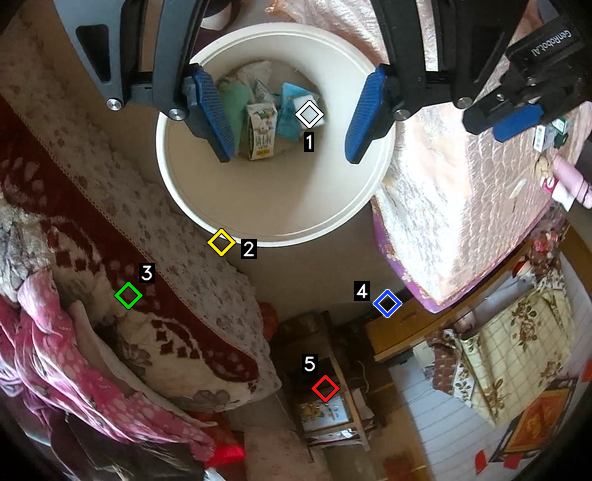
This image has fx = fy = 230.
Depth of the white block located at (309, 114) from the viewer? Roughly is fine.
37 cm

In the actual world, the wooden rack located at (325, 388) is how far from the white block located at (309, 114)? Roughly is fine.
129 cm

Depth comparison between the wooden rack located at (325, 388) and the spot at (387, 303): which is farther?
the spot at (387, 303)

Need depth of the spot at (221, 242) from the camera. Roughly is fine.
76 cm

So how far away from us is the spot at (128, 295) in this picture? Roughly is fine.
28 cm

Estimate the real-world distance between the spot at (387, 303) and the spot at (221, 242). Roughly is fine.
125 cm

